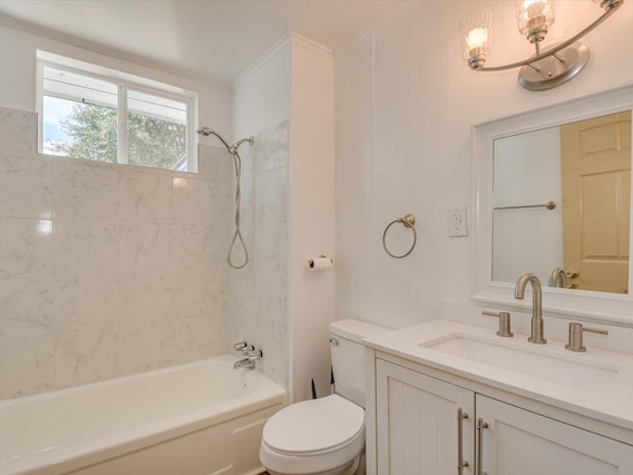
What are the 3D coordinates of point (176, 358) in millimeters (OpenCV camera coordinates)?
(-986, 851, 2377)

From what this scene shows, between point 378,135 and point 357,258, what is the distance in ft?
2.31

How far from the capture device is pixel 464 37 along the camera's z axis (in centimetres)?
137

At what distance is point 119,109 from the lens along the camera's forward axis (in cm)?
231

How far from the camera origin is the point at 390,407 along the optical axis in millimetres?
1182

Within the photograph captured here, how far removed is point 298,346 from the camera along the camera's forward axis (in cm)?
200

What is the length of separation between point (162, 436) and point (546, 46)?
2248mm

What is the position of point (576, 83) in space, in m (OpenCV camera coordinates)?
(0.89, -0.53, 1.20)

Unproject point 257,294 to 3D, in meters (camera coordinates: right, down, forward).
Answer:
(-0.40, 0.39, 2.29)

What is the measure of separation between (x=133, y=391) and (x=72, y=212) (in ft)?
3.86

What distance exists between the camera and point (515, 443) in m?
0.88

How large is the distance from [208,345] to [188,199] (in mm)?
1087

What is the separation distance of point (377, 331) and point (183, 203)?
5.23ft

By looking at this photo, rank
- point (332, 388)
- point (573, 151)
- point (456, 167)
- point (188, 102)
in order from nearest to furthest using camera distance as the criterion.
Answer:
point (573, 151)
point (456, 167)
point (332, 388)
point (188, 102)

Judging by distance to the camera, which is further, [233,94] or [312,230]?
[233,94]

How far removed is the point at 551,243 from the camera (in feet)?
4.19

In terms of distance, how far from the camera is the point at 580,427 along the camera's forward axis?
0.77m

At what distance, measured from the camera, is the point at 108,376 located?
2127 mm

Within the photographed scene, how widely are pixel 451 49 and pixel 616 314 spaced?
1.24 metres

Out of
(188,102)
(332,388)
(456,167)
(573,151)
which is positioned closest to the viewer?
(573,151)

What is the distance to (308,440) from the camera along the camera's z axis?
4.63ft

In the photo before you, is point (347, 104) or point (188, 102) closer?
point (347, 104)

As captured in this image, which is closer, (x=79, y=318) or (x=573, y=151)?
(x=573, y=151)
